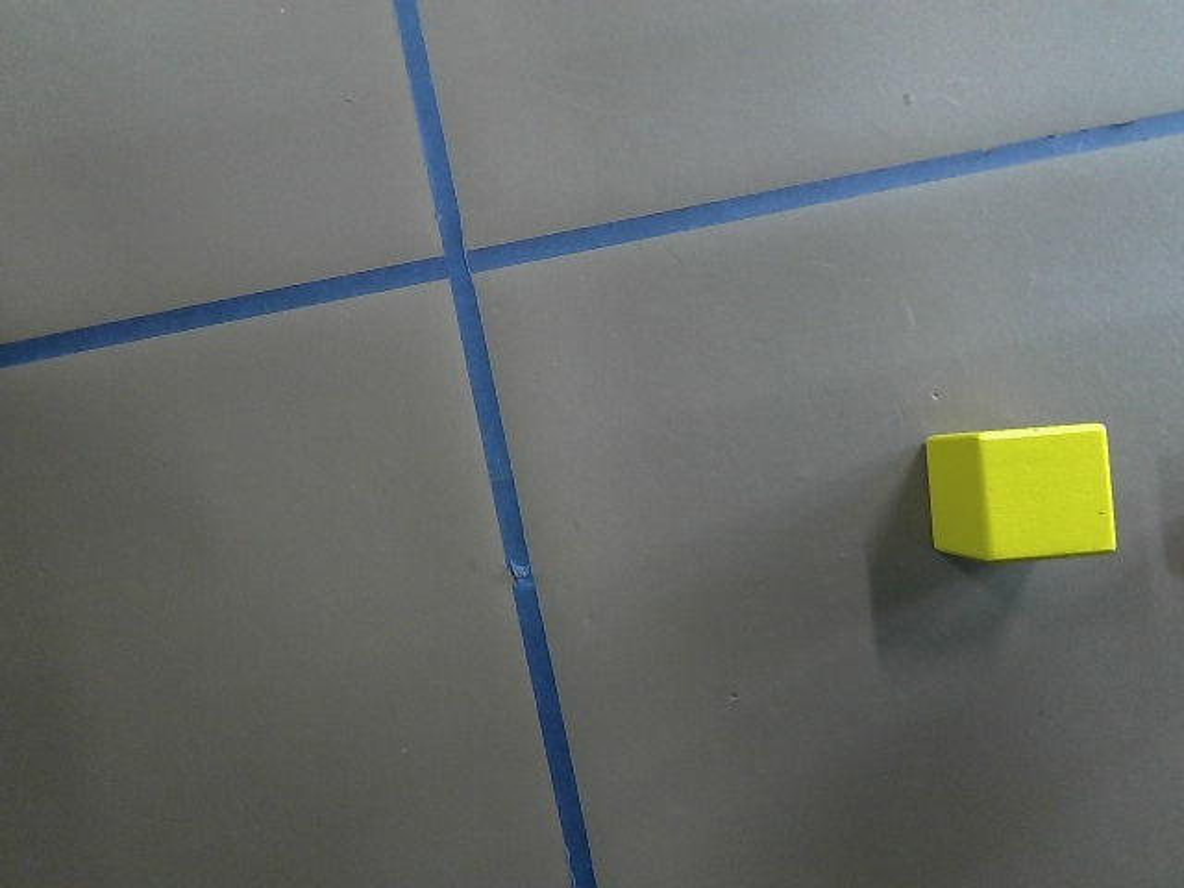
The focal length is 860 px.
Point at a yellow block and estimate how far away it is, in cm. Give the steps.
Location: (1012, 491)
Endpoints: (1016, 430), (1026, 558)
Size in pixels = sqrt((1026 - 1016)^2 + (558 - 430)^2) = 128 px
Actual size ≈ 4.7 cm
Depth = focal length * actual size / size in pixels = 860 * 4.7 / 128 = 31.6 cm
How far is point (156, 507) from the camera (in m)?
0.358
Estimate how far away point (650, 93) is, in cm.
37.2
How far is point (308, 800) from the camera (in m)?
0.355
